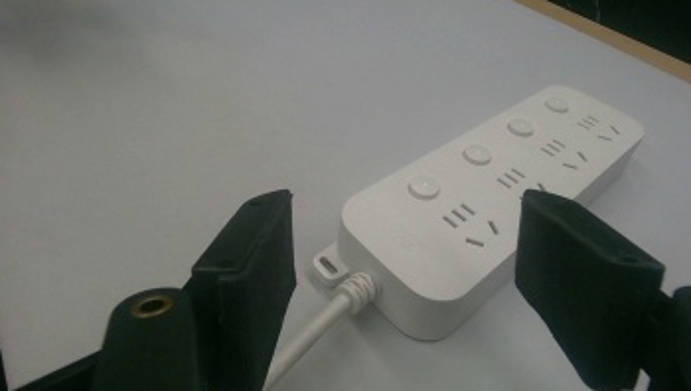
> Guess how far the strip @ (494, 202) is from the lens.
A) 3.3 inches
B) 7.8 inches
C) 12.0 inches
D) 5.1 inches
B
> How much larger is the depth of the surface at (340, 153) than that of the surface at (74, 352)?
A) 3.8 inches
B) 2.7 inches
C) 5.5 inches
A
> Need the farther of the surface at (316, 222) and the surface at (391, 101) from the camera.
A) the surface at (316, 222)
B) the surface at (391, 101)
B
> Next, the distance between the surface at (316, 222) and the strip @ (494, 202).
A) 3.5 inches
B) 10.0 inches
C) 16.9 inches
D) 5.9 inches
A
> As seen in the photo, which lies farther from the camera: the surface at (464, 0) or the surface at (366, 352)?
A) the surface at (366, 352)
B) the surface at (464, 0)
B
